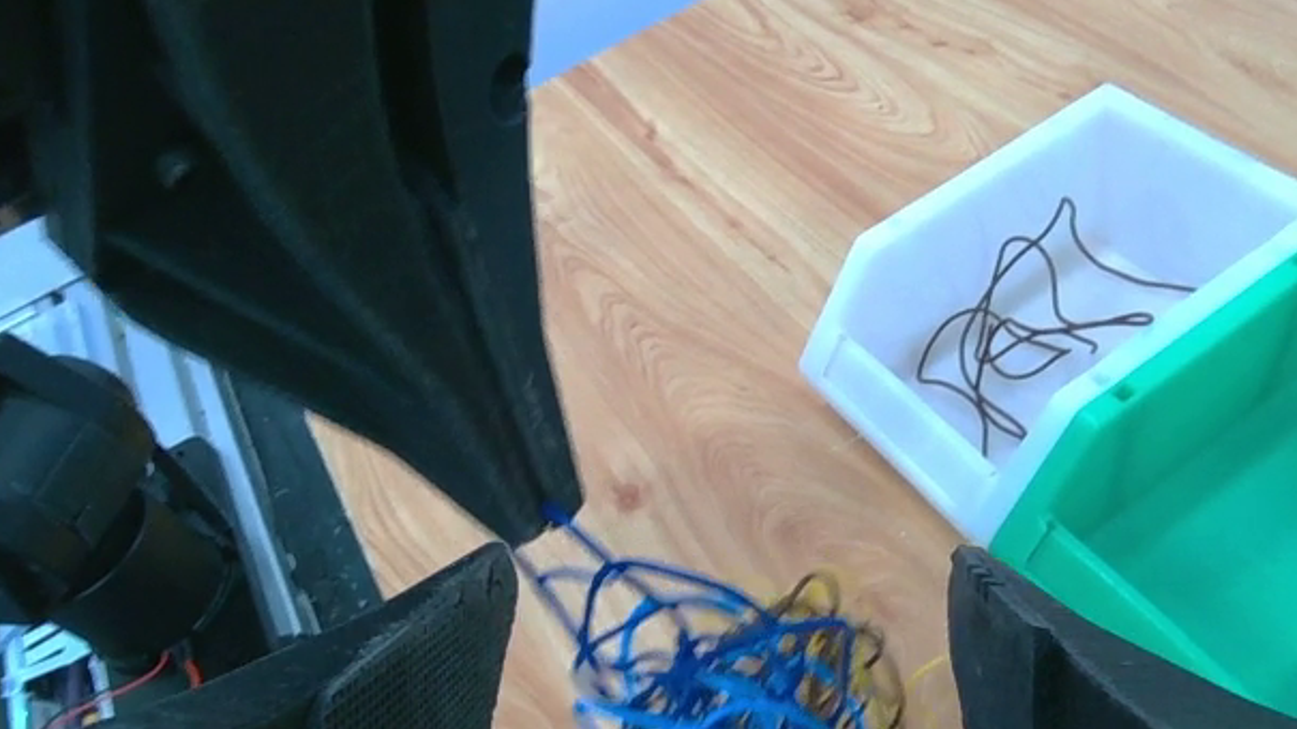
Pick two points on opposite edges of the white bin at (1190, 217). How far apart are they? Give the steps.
True size: about 18.5 cm
Opposite edges: (869, 440), (1202, 133)
Size in pixels = sqrt((1202 - 869)^2 + (440 - 133)^2) = 453 px
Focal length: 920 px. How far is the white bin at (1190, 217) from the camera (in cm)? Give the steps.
Depth = focal length * true size / size in pixels = 920 * 18.5 / 453 = 37.6 cm
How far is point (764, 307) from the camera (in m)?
0.474
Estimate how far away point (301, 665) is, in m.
0.094
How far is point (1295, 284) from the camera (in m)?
0.324
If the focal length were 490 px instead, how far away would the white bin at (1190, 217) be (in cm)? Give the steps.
Depth = focal length * true size / size in pixels = 490 * 18.5 / 453 = 20.0 cm
